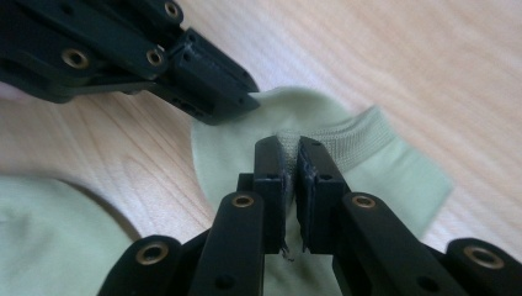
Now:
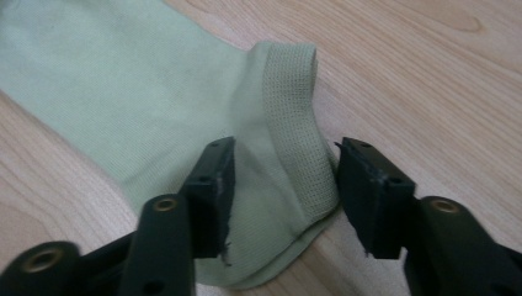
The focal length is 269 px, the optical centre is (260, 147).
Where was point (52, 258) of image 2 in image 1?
on the gripper
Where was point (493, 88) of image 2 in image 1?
out of view
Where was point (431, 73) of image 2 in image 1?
out of view
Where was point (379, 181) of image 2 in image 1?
on the gripper
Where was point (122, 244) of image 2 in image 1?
on the gripper
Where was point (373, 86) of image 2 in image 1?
out of view
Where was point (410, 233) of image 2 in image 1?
on the gripper
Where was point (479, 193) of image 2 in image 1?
out of view
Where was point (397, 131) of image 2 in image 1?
out of view
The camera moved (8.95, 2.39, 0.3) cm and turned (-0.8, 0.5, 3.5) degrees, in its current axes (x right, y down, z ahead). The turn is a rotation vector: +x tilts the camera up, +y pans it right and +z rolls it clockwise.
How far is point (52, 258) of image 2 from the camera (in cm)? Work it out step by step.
In image 1: it moves with the camera, so can't triangulate
Depth by eye ≈ 5.3 cm
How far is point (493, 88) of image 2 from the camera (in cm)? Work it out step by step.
In image 1: out of view, so can't triangulate
Depth by eye ≈ 13.0 cm
